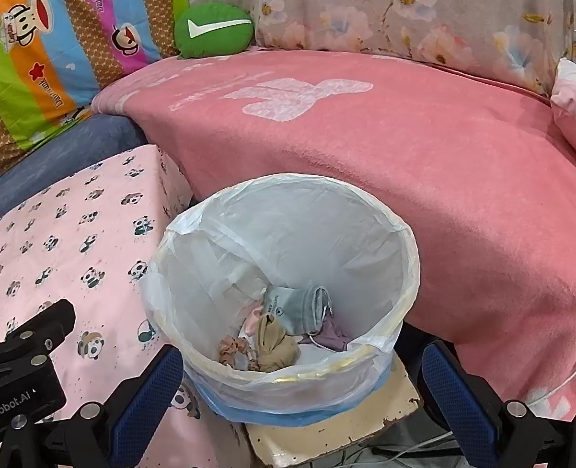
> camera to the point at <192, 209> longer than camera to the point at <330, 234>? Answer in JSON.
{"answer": false}
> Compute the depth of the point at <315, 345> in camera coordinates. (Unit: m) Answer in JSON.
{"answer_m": 0.387}
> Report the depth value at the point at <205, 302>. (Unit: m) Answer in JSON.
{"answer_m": 0.332}
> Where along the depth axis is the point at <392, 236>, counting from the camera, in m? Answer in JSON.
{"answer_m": 0.278}
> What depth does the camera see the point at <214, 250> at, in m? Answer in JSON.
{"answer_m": 0.337}
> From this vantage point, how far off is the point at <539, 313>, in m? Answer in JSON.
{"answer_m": 0.216}
